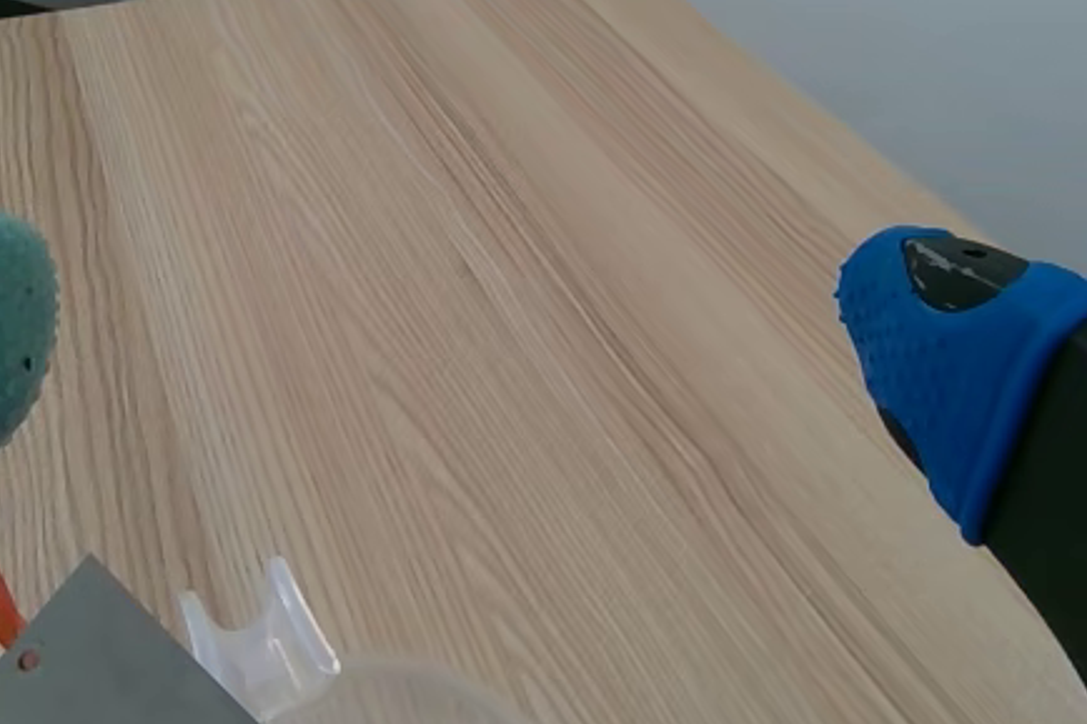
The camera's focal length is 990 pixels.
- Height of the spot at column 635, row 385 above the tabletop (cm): 0.0
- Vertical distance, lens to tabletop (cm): 30.7
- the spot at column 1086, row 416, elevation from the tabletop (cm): 24.8
